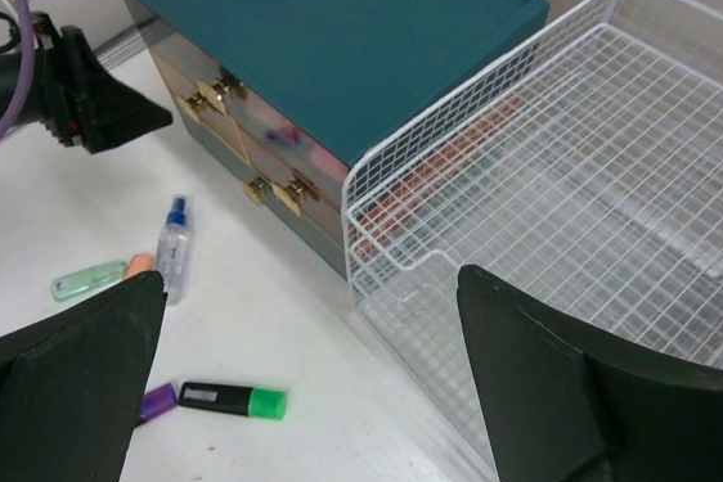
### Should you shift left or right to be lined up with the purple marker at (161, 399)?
Going by the photo, left.

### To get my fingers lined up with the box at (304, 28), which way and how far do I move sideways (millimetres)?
It comes to 13mm to the left.

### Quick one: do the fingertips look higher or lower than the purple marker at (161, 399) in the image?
In the image, the fingertips appear higher than the purple marker at (161, 399).

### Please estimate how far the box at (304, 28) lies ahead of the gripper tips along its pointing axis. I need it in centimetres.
The box at (304, 28) is 30.8cm ahead.

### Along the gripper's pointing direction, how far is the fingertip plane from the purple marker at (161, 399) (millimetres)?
Still 95mm.

